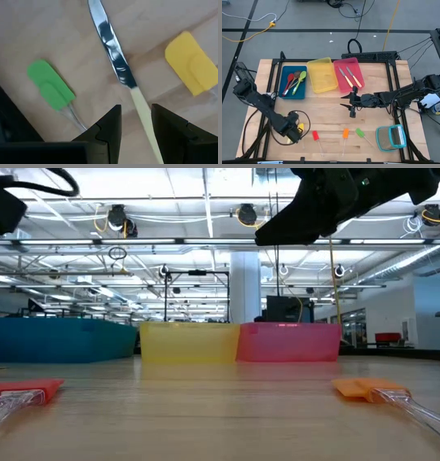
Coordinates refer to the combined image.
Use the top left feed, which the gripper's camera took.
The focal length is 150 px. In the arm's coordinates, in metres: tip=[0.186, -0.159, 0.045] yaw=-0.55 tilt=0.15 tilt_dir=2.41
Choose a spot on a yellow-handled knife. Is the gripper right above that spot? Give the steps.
Yellow-handled knife: pixel (141, 105)
Going straight down, the gripper lands at: (138, 84)
Error right in the image ≈ 0.005 m
Error up in the image ≈ -0.023 m
Image right, in the arm's axes = (cos(yaw), sin(yaw)) = (cos(-0.55), sin(-0.55)) = (0.853, -0.523)
Image up, in the arm's axes = (-sin(yaw), cos(yaw)) = (0.523, 0.853)
Move = error right * image right + error up * image up = 0.005 * (0.853, -0.523) + (-0.023) * (0.523, 0.853) = (-0.008, -0.022) m
Goal = tip + move = (0.186, -0.159) + (-0.008, -0.022) = (0.178, -0.181) m
Distance to move = sqrt((-0.008)^2 + (-0.022)^2) = 0.023 m
Lined up (within 0.02 m)? 0.023 >= 0.02, so no
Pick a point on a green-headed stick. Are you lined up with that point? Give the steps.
Green-headed stick: pixel (49, 86)
Going straight down, the gripper lands at: (138, 84)
Error right in the image ≈ -0.108 m
Error up in the image ≈ -0.008 m
Image right, in the arm's axes = (cos(yaw), sin(yaw)) = (cos(-0.55), sin(-0.55)) = (0.853, -0.523)
Image up, in the arm's axes = (-sin(yaw), cos(yaw)) = (0.523, 0.853)
Move = error right * image right + error up * image up = -0.108 * (0.853, -0.523) + (-0.008) * (0.523, 0.853) = (-0.096, 0.050) m
Goal = tip + move = (0.186, -0.159) + (-0.096, 0.050) = (0.090, -0.109) m
Distance to move = sqrt((-0.096)^2 + 0.050^2) = 0.108 m
Lined up (within 0.02 m)? 0.108 >= 0.02, so no
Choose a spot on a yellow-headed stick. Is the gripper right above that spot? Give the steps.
Yellow-headed stick: pixel (193, 69)
Going straight down, the gripper lands at: (138, 84)
Error right in the image ≈ 0.054 m
Error up in the image ≈ 0.020 m
Image right, in the arm's axes = (cos(yaw), sin(yaw)) = (cos(-0.55), sin(-0.55)) = (0.853, -0.523)
Image up, in the arm's axes = (-sin(yaw), cos(yaw)) = (0.523, 0.853)
Move = error right * image right + error up * image up = 0.054 * (0.853, -0.523) + 0.020 * (0.523, 0.853) = (0.057, -0.011) m
Goal = tip + move = (0.186, -0.159) + (0.057, -0.011) = (0.243, -0.170) m
Distance to move = sqrt(0.057^2 + (-0.011)^2) = 0.058 m
Lined up (within 0.02 m)? 0.058 >= 0.02, so no
